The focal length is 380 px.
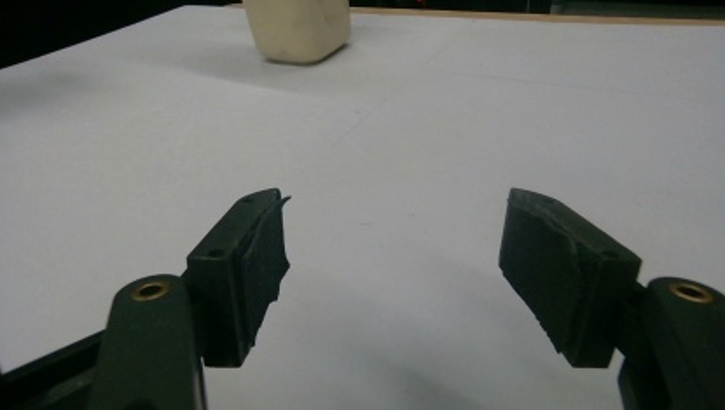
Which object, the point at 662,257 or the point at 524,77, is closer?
the point at 662,257

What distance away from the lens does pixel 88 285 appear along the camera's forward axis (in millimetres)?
179

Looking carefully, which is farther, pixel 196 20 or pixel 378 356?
pixel 196 20

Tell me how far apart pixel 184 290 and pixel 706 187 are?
23.4 cm

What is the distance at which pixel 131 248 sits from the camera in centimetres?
19.5

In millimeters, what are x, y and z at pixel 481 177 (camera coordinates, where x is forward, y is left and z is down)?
(208, -65, -15)

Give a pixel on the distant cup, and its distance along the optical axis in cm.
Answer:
[296, 27], 33.5 cm

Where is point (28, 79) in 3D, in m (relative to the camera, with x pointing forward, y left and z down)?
(0.425, 0.375, -0.142)

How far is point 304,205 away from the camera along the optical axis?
206 millimetres

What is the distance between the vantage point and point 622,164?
20.4 cm

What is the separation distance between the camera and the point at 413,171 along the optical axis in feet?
0.716

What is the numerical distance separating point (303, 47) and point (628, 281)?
33.6 cm

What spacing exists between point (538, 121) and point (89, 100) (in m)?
0.394

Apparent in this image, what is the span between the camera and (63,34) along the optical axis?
0.678 meters

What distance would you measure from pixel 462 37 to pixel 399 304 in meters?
0.317

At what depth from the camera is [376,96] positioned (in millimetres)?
295

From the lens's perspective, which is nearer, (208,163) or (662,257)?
(662,257)

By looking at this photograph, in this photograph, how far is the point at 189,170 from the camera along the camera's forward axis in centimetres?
24.5
